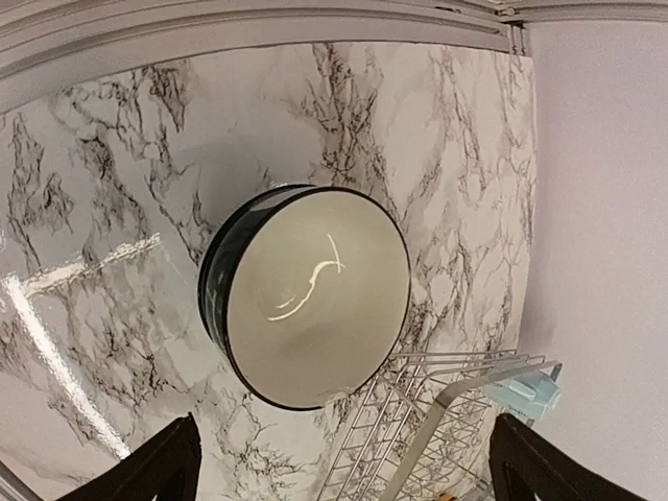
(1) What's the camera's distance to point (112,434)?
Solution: 20.5 cm
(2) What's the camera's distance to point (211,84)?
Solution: 18.9 cm
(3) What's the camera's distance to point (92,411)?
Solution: 19.3 cm
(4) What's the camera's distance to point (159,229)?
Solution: 19.7 cm
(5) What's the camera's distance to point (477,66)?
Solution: 32.6 cm
